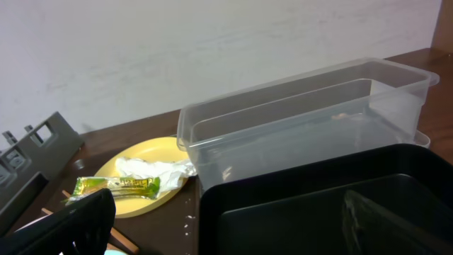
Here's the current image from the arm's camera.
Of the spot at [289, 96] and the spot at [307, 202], the spot at [289, 96] is higher.
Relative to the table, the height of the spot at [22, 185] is 3.5 centimetres.
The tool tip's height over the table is 16.5 centimetres.
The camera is 24.1 centimetres above the table.
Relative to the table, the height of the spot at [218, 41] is 14.5 centimetres.
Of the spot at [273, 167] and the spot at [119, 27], the spot at [273, 167] is lower.
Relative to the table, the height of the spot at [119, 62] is 15.6 centimetres.
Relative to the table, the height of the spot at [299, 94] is 6.7 centimetres.
